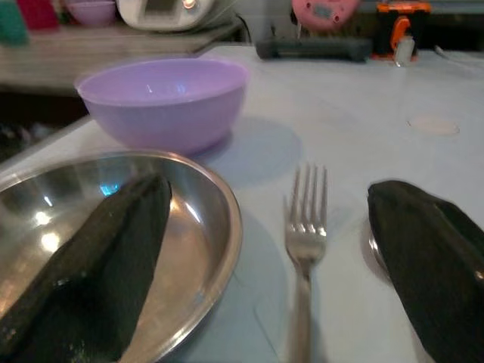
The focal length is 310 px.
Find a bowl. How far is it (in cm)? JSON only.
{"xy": [177, 105], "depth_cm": 20.3}
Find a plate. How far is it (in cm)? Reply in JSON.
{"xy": [46, 203], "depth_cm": 19.5}
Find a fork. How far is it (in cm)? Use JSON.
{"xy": [305, 217], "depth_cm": 19.4}
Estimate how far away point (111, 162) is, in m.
0.21
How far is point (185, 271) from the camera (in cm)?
16.2
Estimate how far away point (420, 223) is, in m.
0.07
